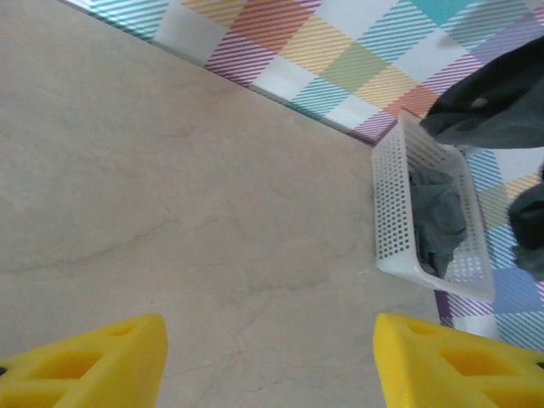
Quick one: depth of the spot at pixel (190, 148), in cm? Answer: 47 centimeters
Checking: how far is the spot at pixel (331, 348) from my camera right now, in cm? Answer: 50 centimeters
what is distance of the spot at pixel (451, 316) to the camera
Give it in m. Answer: 0.74 meters
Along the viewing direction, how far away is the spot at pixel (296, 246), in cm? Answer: 53 centimeters
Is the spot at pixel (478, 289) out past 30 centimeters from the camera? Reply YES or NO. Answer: YES
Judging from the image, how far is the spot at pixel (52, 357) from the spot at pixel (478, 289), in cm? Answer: 75 centimeters
